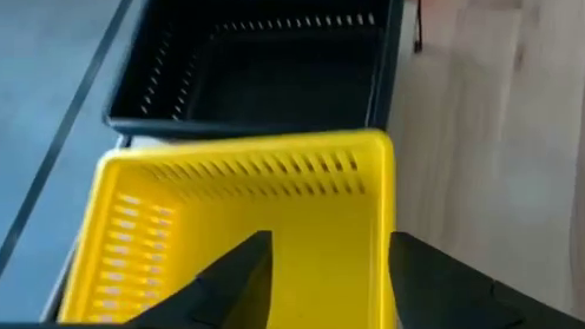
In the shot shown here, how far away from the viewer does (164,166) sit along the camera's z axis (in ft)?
0.735

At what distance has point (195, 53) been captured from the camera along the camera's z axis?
281mm

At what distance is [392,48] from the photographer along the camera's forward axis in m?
0.190

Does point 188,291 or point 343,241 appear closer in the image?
point 188,291

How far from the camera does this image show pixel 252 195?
24.5cm

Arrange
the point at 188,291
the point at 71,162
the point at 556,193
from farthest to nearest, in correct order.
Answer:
the point at 71,162 → the point at 556,193 → the point at 188,291

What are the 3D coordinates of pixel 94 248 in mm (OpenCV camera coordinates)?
(-108, 46, 208)

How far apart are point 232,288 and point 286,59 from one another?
23.0 centimetres

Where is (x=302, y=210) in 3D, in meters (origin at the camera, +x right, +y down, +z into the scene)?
(0.007, 0.030, 0.243)

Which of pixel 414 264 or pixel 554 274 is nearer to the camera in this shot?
pixel 414 264

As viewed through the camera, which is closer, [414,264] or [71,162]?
[414,264]

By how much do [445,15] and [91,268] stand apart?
0.990 feet

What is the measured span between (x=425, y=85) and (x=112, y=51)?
6.235 ft

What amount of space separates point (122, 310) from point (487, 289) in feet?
0.699

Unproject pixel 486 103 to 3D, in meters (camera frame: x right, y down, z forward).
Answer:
(0.135, -0.043, 0.263)

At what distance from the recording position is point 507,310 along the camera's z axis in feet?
0.199

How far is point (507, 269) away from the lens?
0.721 ft

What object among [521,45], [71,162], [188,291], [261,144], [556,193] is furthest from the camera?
[71,162]

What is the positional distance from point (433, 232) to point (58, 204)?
1.731 metres

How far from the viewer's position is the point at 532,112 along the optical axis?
9.87 inches

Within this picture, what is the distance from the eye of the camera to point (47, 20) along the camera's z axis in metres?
2.124

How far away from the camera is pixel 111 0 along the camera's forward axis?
2.014m

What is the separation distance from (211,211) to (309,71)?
0.386 feet
